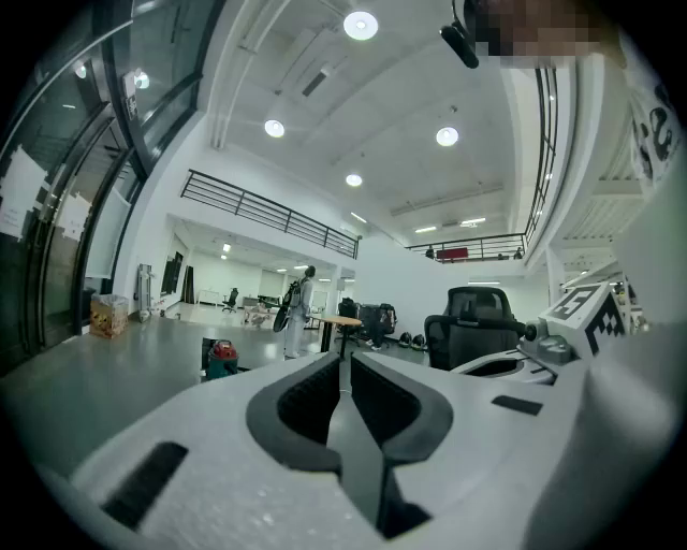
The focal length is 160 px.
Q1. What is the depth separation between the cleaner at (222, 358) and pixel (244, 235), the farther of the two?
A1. 2.57 m

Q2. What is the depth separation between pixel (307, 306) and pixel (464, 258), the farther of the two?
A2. 2.61 m

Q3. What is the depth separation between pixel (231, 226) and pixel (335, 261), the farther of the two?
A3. 2.42 m

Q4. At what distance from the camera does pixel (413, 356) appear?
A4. 3.43 m

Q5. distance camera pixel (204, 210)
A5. 3.14 m

